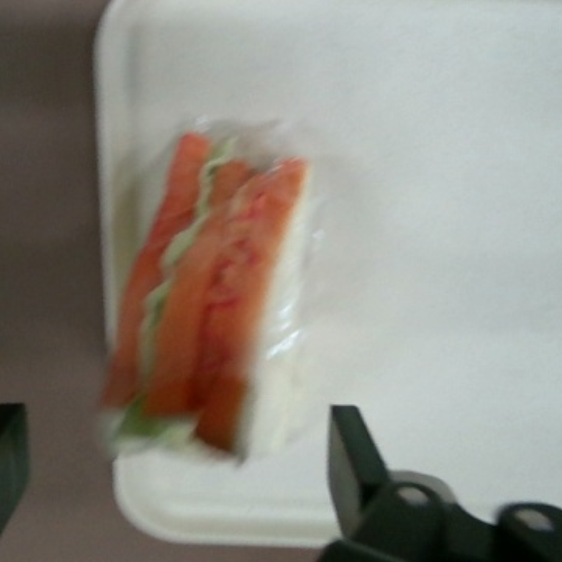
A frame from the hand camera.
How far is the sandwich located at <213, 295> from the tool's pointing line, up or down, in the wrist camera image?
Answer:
2.9 cm up.
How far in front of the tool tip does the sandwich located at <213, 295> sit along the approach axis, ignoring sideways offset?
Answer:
1.9 cm.
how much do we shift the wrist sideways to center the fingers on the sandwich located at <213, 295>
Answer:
0.8 cm to the right.
